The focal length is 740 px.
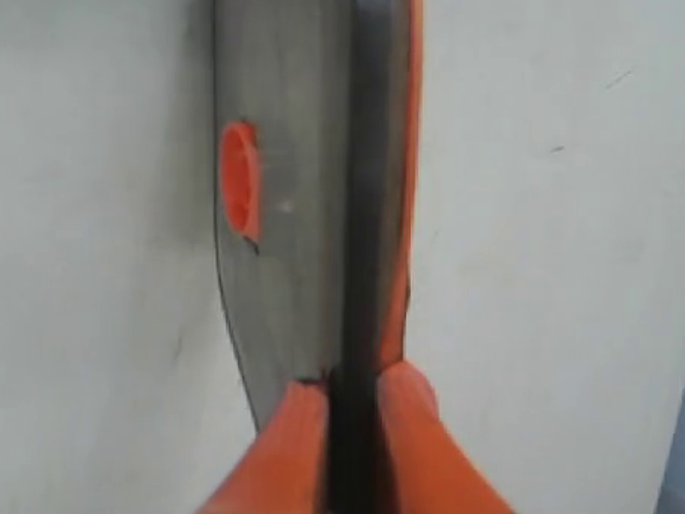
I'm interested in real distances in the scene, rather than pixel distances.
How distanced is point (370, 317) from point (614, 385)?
0.491 metres

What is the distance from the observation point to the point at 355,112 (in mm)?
100

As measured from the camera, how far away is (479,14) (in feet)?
1.213

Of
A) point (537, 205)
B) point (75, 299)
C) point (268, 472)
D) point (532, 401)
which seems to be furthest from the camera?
point (532, 401)

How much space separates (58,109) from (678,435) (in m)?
0.599

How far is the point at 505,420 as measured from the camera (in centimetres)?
49.5

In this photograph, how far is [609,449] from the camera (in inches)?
22.67

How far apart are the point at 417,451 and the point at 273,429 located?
0.019m

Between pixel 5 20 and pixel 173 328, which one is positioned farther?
pixel 173 328

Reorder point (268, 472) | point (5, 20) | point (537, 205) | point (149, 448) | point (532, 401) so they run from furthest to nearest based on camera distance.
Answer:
point (532, 401)
point (537, 205)
point (149, 448)
point (5, 20)
point (268, 472)

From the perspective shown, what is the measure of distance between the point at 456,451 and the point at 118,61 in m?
0.242

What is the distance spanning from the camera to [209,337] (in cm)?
35.5

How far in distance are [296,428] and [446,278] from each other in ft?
1.087

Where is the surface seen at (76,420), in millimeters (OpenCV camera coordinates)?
(-117, 72, 336)

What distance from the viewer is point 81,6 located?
0.276m

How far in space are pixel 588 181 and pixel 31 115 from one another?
12.58 inches

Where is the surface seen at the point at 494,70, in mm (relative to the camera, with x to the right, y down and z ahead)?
(80, -98, 387)

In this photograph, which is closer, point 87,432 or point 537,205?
point 87,432

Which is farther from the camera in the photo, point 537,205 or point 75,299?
point 537,205

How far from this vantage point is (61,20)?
10.80 inches

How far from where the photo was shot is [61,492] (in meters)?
0.345

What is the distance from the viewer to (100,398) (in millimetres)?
338

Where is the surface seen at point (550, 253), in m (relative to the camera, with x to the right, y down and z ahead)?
(0.129, -0.002, 0.461)
